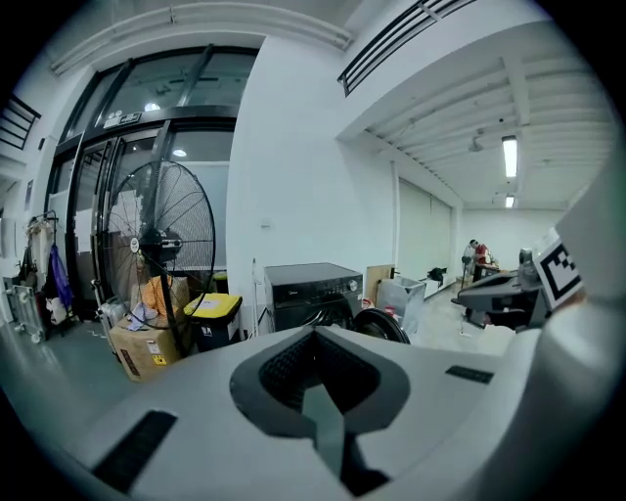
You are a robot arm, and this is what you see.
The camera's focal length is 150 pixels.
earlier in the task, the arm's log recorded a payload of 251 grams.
Say how much deeper the spot at [245, 181] sits than the spot at [373, 327]. No need to be exact. 0.5 m
The spot at [245, 209] — depth? No need to be exact. 1.3 m
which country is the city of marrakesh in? marrakesh is in morocco.
Which object lies further away from the lens, the spot at [426, 242] or the spot at [326, 181]? the spot at [426, 242]
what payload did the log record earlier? 251 grams
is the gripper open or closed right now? the gripper looks open, with a gap between its jaws.
Please report the distance between the lens and the machine at [314, 287]. No need to be exact. 0.8 m
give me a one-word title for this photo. workshop
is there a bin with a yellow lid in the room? yes, there's a dark bin with a yellow lid.
